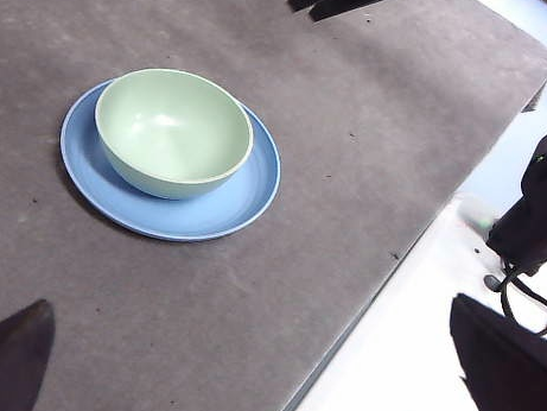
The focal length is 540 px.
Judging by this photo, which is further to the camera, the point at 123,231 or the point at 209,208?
the point at 209,208

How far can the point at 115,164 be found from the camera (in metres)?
0.44

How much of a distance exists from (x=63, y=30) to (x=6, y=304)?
32.9cm

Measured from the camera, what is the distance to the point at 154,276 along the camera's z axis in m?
0.43

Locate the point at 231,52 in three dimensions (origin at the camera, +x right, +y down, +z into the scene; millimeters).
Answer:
(-50, -186, 647)

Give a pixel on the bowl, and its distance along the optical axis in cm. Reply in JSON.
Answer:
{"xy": [171, 131], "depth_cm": 51.8}

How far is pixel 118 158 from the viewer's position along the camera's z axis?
424 millimetres

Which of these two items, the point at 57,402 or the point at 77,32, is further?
the point at 77,32

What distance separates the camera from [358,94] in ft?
2.22

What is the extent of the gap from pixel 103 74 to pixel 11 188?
0.18 meters

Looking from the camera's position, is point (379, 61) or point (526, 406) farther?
point (379, 61)

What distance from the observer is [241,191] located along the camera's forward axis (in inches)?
19.91

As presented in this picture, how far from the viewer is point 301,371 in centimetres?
42.6

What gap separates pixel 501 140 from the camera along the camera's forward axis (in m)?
0.74

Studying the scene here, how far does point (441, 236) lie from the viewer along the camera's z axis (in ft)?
1.87

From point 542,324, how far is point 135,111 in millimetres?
443

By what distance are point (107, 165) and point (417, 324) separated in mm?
312

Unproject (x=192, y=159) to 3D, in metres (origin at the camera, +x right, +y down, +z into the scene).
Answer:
(-0.077, -0.043, 0.507)
